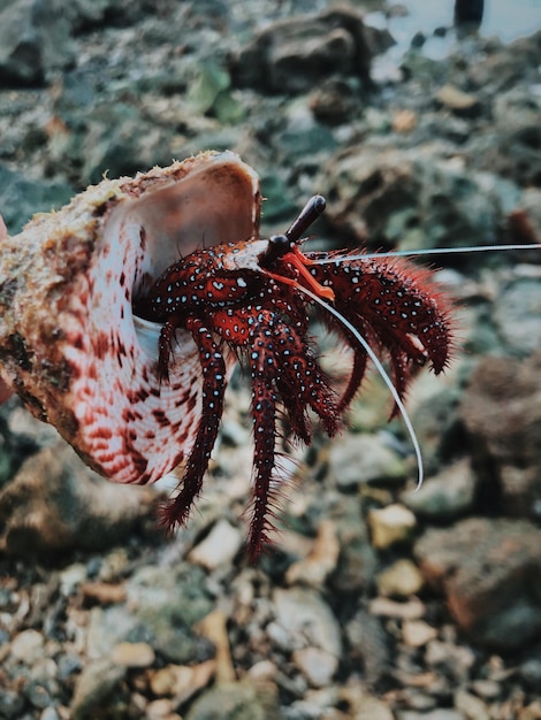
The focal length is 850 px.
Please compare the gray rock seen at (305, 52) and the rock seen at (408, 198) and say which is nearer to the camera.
The rock
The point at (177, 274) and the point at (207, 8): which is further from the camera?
The point at (207, 8)
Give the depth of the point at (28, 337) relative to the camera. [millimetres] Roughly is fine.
592 mm
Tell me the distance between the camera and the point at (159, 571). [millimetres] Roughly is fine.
916 mm
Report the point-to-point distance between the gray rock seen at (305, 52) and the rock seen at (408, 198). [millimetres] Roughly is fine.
734 mm
